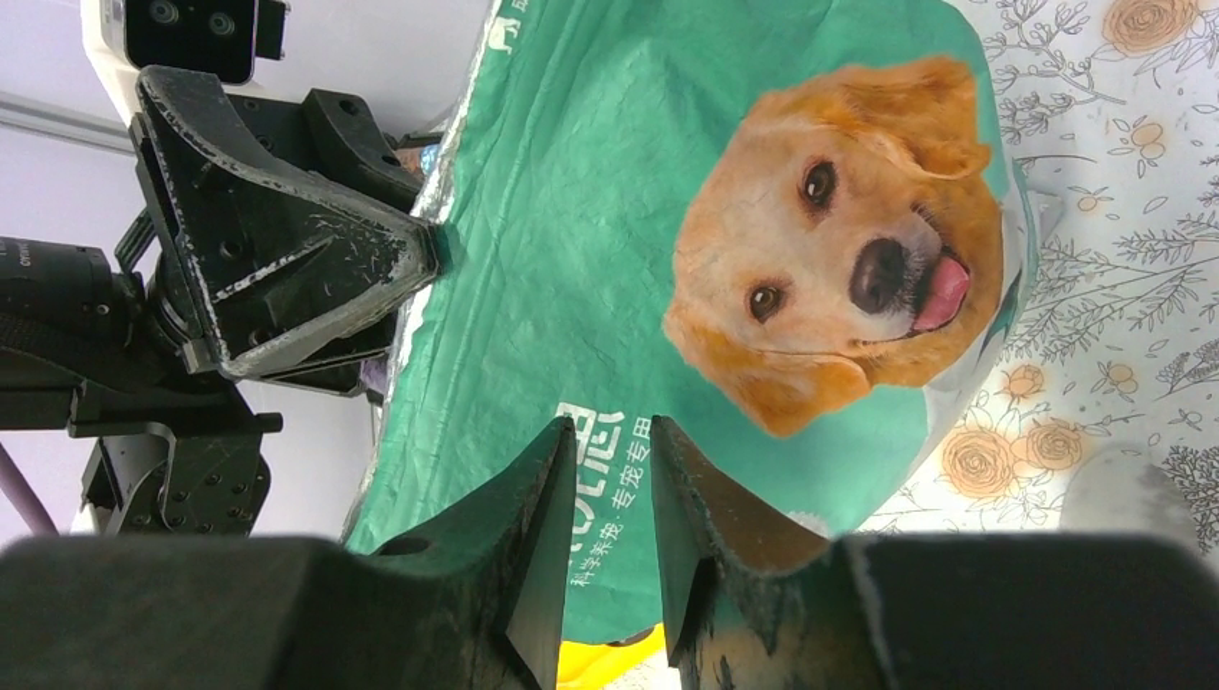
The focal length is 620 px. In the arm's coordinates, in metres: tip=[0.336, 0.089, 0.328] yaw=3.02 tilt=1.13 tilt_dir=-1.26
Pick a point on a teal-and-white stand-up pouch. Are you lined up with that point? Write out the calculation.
Teal-and-white stand-up pouch: at (759, 286)
Where the gripper would land if lowered straight down: (736, 422)
Offset right in the image ≈ 0.012 m
Offset up in the image ≈ 0.040 m
Image right, in the arm's axes = (cos(yaw), sin(yaw)) = (cos(3.02), sin(3.02)) = (-0.993, 0.121)
Image up, in the arm's axes = (-sin(yaw), cos(yaw)) = (-0.121, -0.993)
Move = offset right × image right + offset up × image up = 0.012 × (-0.993, 0.121) + 0.040 × (-0.121, -0.993) = (-0.017, -0.038) m
Goal = tip + move = (0.336, 0.089) + (-0.017, -0.038) = (0.319, 0.051) m
Distance to move = √((-0.017)² + (-0.038)²) = 0.042 m
Lined up (within 0.02 m)? 0.042 ≥ 0.02, so no
